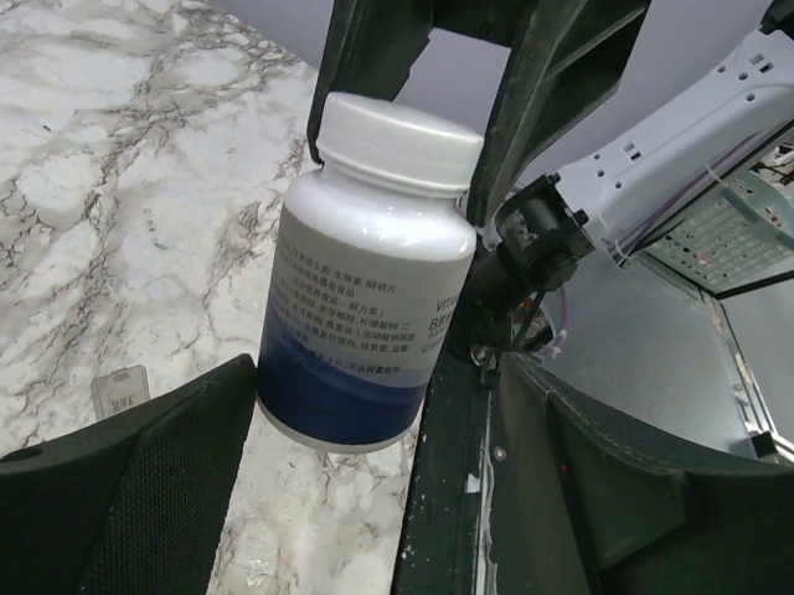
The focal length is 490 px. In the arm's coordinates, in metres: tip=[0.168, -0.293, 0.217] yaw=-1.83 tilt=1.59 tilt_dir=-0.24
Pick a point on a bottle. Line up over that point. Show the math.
Bottle: at (376, 247)
Where the gripper would land: (378, 364)
Gap right in the picture ≈ -0.025 m
Gap up in the picture ≈ -0.008 m, ignoring height (the point only appears above the landing spot because of the viewpoint)
Picture right, in the arm's axes = (cos(yaw), sin(yaw)) = (cos(-1.83), sin(-1.83)) = (-0.256, -0.967)
Picture up, in the arm's axes = (-sin(yaw), cos(yaw)) = (0.967, -0.256)
Move = gap right × picture right + gap up × picture up = -0.025 × (-0.256, -0.967) + (-0.008) × (0.967, -0.256) = (-0.001, 0.026) m
Target = tip + move = (0.168, -0.293) + (-0.001, 0.026) = (0.167, -0.267) m
Length of the move = √((-0.001)² + 0.026²) = 0.026 m
Lined up already (within 0.02 m)? 0.026 ≥ 0.02, so no
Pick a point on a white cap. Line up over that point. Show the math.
White cap: at (414, 151)
Where the gripper would land: (378, 364)
Gap right in the picture ≈ -0.025 m, ignoring height (the point only appears right of the landing spot because of the viewpoint)
Gap up in the picture ≈ 0.004 m
Picture right, in the arm's axes = (cos(yaw), sin(yaw)) = (cos(-1.83), sin(-1.83)) = (-0.256, -0.967)
Picture up, in the arm's axes = (-sin(yaw), cos(yaw)) = (0.967, -0.256)
Move = gap right × picture right + gap up × picture up = -0.025 × (-0.256, -0.967) + 0.004 × (0.967, -0.256) = (0.010, 0.023) m
Target = tip + move = (0.168, -0.293) + (0.010, 0.023) = (0.178, -0.270) m
Length of the move = √(0.010² + 0.023²) = 0.025 m
Lined up already (within 0.02 m)? 0.025 ≥ 0.02, so no
